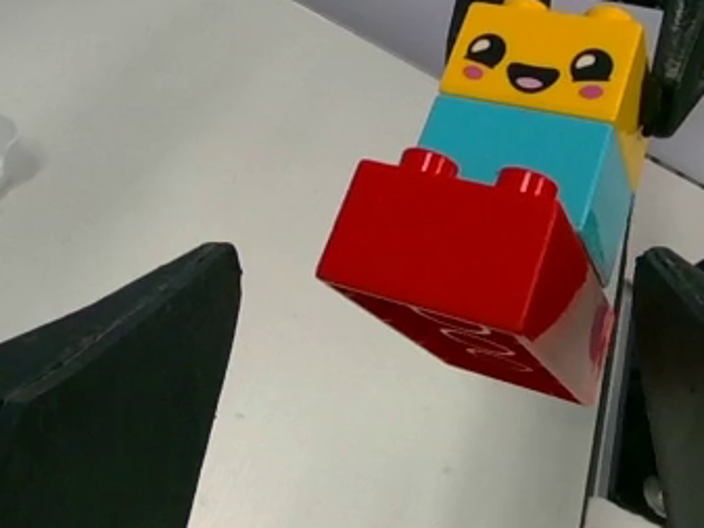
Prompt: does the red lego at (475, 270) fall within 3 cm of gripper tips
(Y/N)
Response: N

